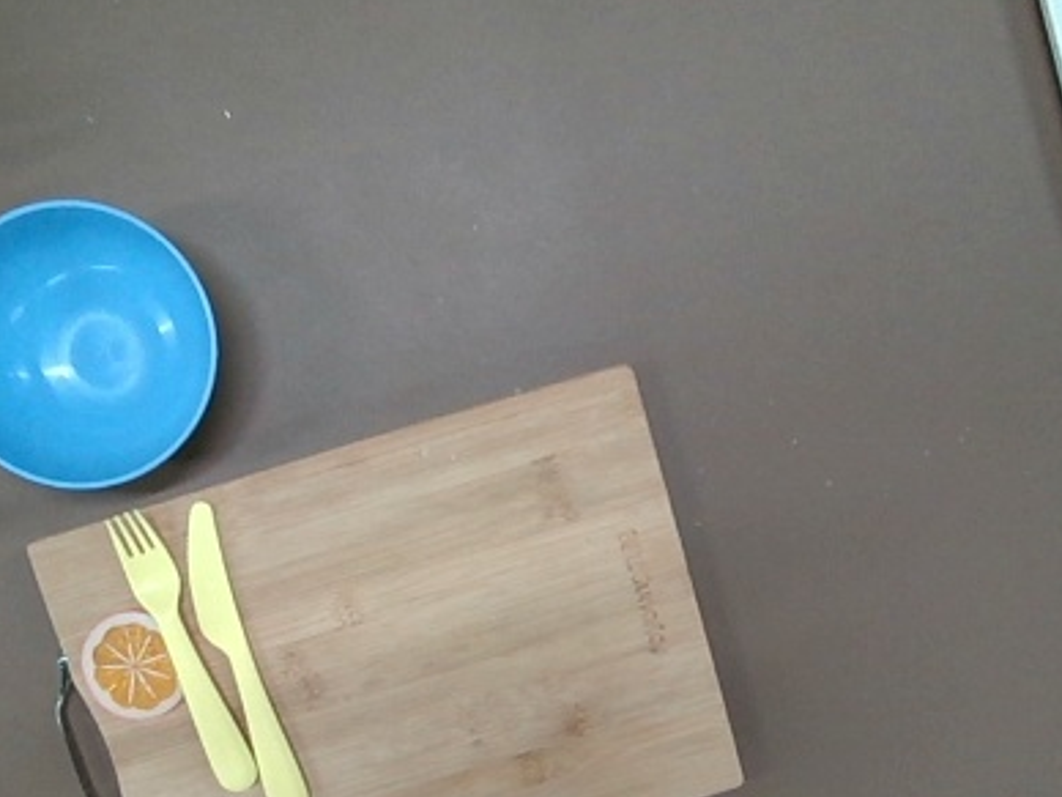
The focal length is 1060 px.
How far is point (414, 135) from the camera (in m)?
0.54
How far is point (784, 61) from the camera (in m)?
0.55
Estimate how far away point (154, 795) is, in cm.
56.8
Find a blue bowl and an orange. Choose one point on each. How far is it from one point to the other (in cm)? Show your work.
Blue bowl: at (75, 338), depth ~ 53.6 cm
Orange: at (130, 672), depth ~ 55.6 cm
Offset in the image plane ~ 17.3 cm
Depth offset = 55.6 - 53.6 = 2.0 cm
Total distance = sqrt(offset in the image plane**2 + depth offset**2) = sqrt(17.3**2 + 2.0**2) = 17.4 cm
